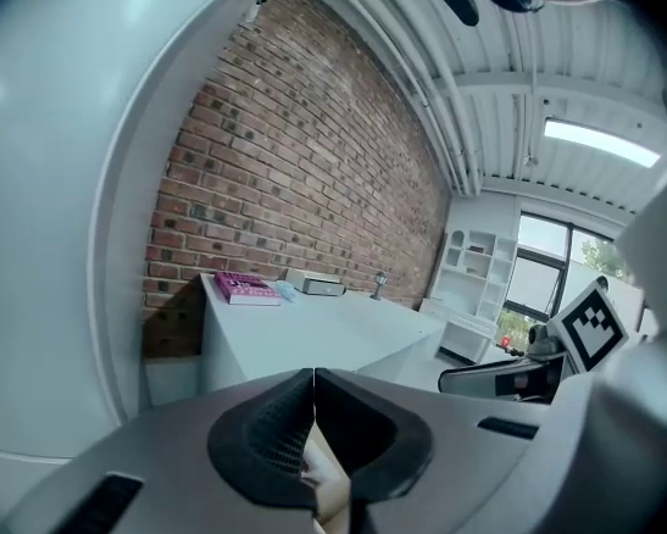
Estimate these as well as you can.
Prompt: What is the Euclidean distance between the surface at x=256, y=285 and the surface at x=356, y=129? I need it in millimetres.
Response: 1078 millimetres

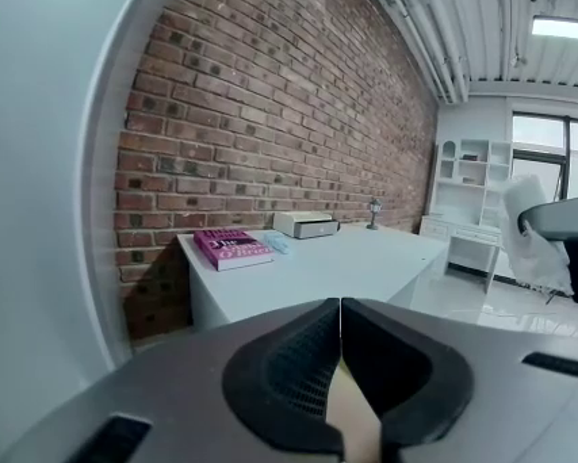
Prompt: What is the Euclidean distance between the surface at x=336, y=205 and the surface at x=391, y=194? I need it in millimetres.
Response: 848 millimetres

